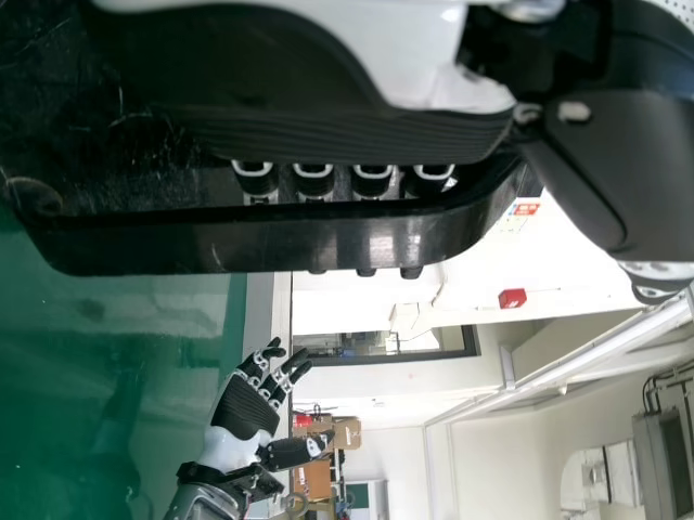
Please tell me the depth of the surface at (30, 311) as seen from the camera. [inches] Approx. 7.8 in.
